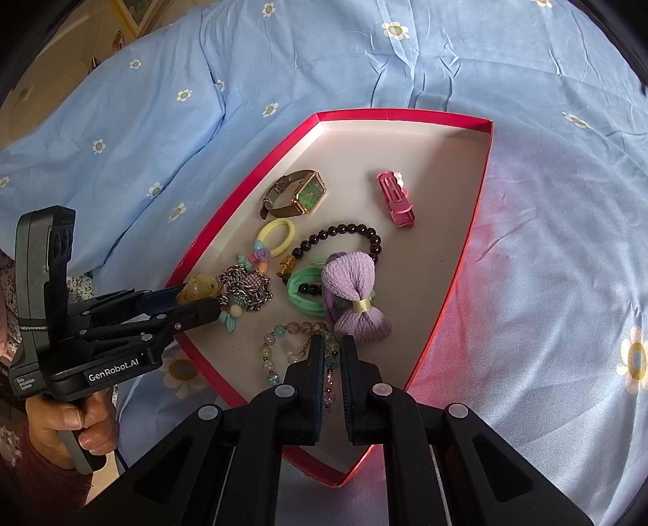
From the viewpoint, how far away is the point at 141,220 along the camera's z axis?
1.492ft

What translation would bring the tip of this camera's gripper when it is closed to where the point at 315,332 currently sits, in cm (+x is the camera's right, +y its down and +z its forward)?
(-0.9, -0.3, 1.8)

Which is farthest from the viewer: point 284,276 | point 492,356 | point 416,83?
point 416,83

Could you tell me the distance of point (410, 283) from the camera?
142mm

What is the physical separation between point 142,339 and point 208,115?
710mm

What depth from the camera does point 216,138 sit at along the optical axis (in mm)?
544

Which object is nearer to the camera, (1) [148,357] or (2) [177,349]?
(1) [148,357]

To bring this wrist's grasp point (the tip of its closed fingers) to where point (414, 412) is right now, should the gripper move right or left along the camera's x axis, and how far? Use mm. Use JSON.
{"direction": "right", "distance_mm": 25}

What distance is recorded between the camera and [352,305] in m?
0.12

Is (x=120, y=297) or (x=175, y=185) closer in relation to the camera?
(x=120, y=297)

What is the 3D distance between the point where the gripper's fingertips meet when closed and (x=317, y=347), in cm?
2.5

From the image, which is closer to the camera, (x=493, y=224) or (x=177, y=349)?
(x=493, y=224)

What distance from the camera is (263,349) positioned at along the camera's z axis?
0.15 meters

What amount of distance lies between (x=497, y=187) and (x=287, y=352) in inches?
7.95

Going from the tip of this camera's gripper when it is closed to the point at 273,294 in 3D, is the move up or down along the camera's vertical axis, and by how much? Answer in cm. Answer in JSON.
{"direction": "up", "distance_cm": 2.4}

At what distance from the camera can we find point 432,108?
25.6 cm

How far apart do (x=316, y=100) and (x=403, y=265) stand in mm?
425

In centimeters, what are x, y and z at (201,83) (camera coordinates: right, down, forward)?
(-38.9, -59.0, 50.8)

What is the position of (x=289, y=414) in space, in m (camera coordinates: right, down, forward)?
(-0.013, 0.044, 0.070)

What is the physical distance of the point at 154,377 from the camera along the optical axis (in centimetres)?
15.2

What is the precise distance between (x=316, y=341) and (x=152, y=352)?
0.09 meters

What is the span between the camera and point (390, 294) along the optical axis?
143 millimetres

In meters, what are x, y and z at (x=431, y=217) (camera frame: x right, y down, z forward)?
(0.072, -0.042, 0.162)

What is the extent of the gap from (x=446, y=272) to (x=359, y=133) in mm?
199

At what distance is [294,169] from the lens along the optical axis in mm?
253

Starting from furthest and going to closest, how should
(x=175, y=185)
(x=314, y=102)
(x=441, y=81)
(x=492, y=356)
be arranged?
(x=175, y=185)
(x=314, y=102)
(x=441, y=81)
(x=492, y=356)

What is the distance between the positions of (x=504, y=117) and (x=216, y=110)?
71.2 cm
